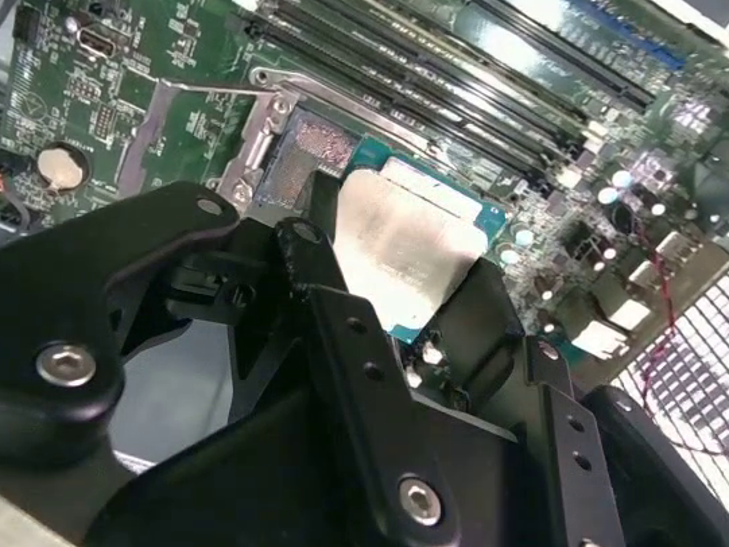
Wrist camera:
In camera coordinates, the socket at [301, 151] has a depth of 237 millimetres.
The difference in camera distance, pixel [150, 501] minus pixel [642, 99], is -157 millimetres.
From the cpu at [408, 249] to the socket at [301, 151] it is 108 millimetres.
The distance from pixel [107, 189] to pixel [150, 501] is 227 millimetres.
